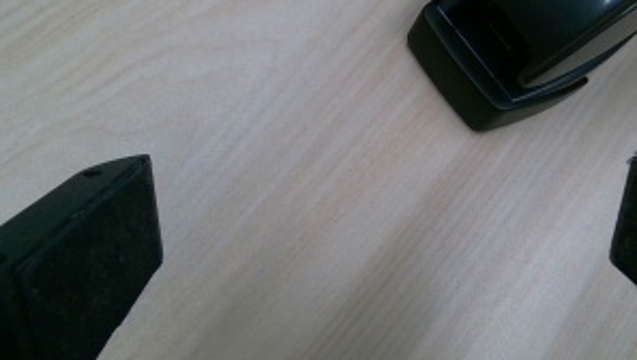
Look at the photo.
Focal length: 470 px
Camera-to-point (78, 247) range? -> Roughly 70 mm.
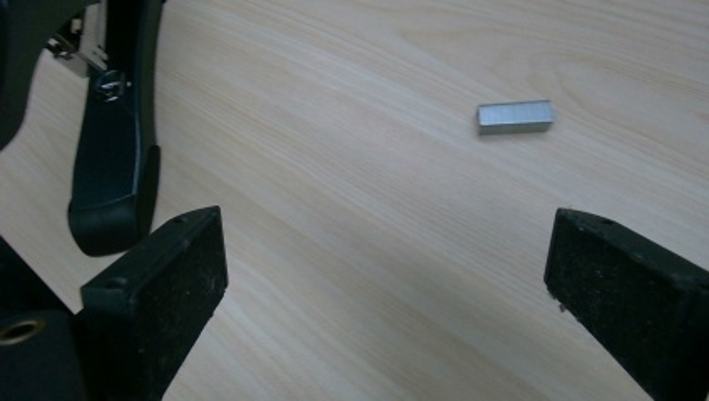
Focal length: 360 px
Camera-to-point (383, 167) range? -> Roughly 195 mm.
